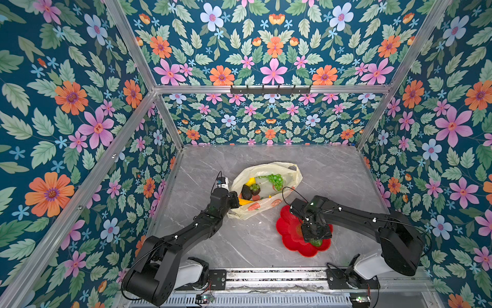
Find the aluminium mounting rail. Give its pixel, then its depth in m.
(239, 288), 0.737 m
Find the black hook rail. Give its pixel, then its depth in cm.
(263, 90), 93.9 cm
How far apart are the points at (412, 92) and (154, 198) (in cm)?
135.5
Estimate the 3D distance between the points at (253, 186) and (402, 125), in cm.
78.6
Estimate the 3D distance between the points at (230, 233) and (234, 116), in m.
0.64
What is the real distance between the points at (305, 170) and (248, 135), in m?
0.42
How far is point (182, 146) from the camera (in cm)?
125.3
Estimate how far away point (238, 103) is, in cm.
104.0
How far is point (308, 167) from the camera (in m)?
1.14
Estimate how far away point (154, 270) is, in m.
0.44
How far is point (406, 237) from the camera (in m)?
0.47
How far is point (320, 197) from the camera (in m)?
0.63
